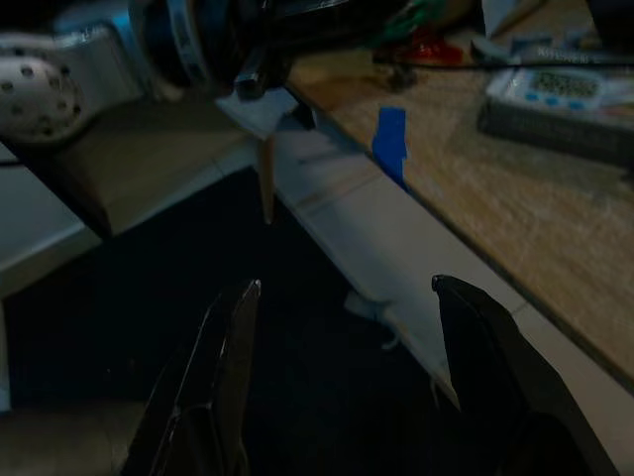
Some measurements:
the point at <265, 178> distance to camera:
97.7 cm
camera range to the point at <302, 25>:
19.0 cm
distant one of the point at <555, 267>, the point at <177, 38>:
the point at <177, 38>
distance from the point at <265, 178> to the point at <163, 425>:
93.2 cm
